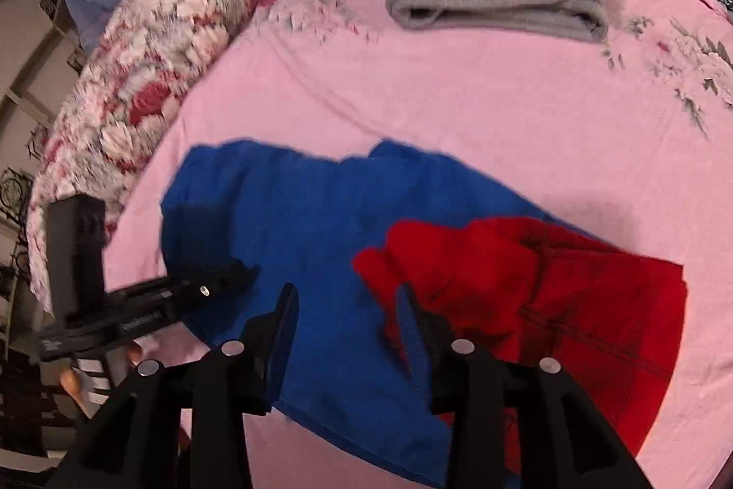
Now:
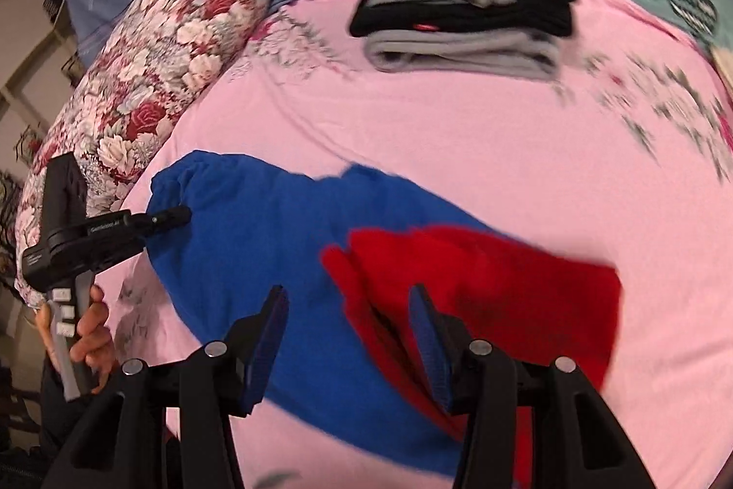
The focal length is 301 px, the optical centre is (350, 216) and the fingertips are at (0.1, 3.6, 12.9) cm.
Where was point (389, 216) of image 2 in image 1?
[431, 203]
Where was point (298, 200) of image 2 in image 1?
[322, 189]
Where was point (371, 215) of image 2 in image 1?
[408, 202]
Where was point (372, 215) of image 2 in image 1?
[410, 203]
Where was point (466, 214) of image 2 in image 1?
[520, 197]
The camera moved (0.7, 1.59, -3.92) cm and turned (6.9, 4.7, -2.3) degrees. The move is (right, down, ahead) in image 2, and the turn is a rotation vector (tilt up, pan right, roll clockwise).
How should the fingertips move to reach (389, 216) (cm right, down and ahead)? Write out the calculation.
In image 1: (431, 203)
Lens distortion: small
Without the rotation = (431, 203) rotated by (-6.9, -4.7, 2.3) degrees = (405, 242)
Shift in y = 242 - 216 = 26 px
Pixels from centre = 242 - 216 = 26 px
Depth = (focal length * move down - pixels from centre * move ahead) / shift = (301 * 1.59 - 26 * (-3.92)) / 26 = (478.59 - (-101.92)) / 26 = 580.51 / 26 = 22.3 cm
Right of the camera = (x - centre x) * depth / focal length = (389 - 350) * 22.3 / 301 = 2.9 cm
Down from the camera = (y - centre y) * depth / focal length = (216 - 216) * 22.3 / 301 = 0.0 cm
From the fingertips = (right, down, depth) - fingertips = (2.9, 0.0, 22.3) - (0.1, 3.6, 12.9) = (2.8, -3.6, 9.4) cm
Would closing now pinch that exact spot? no
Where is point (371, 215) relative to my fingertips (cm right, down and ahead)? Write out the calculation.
In image 1: (408, 202)
Lens distortion: small
Without the rotation = (408, 202) rotated by (-6.9, -4.7, 2.3) degrees = (383, 240)
Shift in y = 240 - 215 = 25 px
Pixels from centre = 240 - 216 = 24 px
Depth = (focal length * move down - pixels from centre * move ahead) / shift = (301 * 1.59 - 24 * (-3.92)) / 25 = (478.59 - (-94.08)) / 25 = 572.67 / 25 = 22.9 cm
Right of the camera = (x - centre x) * depth / focal length = (371 - 350) * 22.9 / 301 = 1.6 cm
Down from the camera = (y - centre y) * depth / focal length = (215 - 216) * 22.9 / 301 = -0.1 cm
From the fingertips = (right, down, depth) - fingertips = (1.6, -0.1, 22.9) - (0.1, 3.6, 12.9) = (1.5, -3.7, 10.0) cm
Would closing now pinch that exact spot? no
